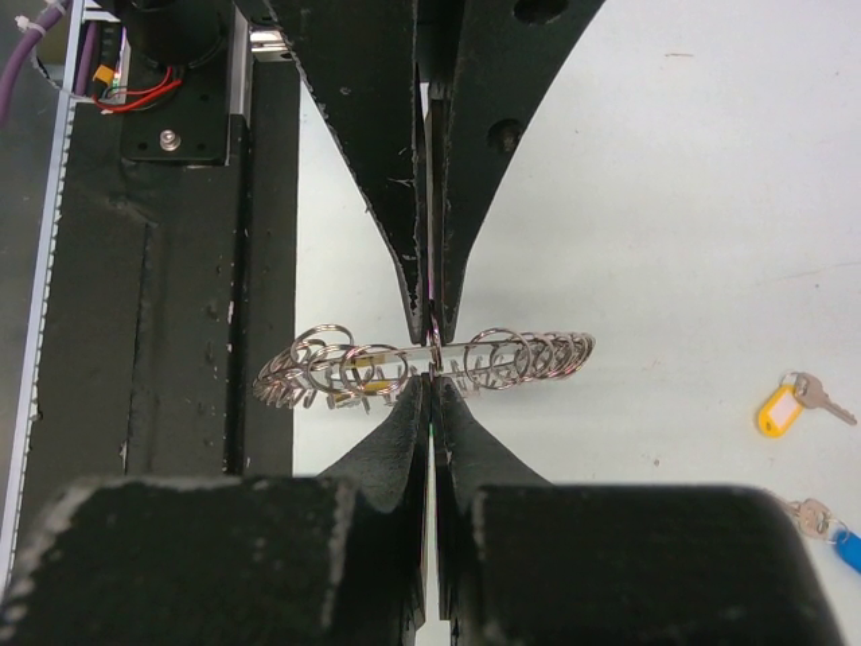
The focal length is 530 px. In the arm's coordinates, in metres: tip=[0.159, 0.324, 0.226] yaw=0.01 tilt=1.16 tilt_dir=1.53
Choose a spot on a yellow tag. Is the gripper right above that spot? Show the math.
Yellow tag: at (782, 409)
Where the gripper would land: (399, 435)
Error right in the picture ≈ 0.276 m
Error up in the picture ≈ 0.018 m
Picture right, in the arm's axes = (cos(yaw), sin(yaw)) = (cos(0.01), sin(0.01)) = (1.000, 0.010)
Picture up, in the arm's axes = (-sin(yaw), cos(yaw)) = (-0.010, 1.000)
Move = error right × picture right + error up × picture up = 0.276 × (1.000, 0.010) + 0.018 × (-0.010, 1.000) = (0.276, 0.021) m
Goal = tip + move = (0.159, 0.324) + (0.276, 0.021) = (0.435, 0.345) m
Distance to move = √(0.276² + 0.021²) = 0.277 m
Lined up (within 0.02 m)? 0.277 ≥ 0.02, so no
